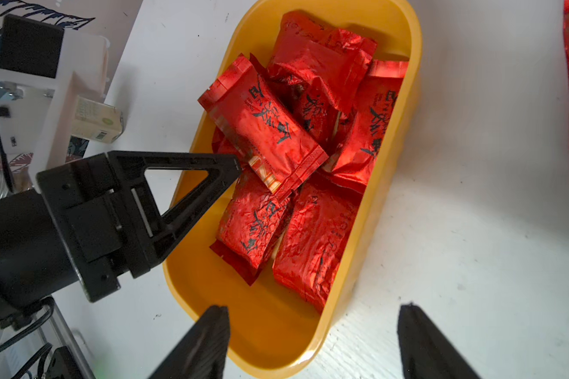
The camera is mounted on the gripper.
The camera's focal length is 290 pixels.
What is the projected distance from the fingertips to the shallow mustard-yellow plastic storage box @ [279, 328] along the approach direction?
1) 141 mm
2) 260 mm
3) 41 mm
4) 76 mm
4
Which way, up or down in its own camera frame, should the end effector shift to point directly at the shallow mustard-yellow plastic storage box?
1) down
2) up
1
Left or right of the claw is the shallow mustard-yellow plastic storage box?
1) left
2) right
1
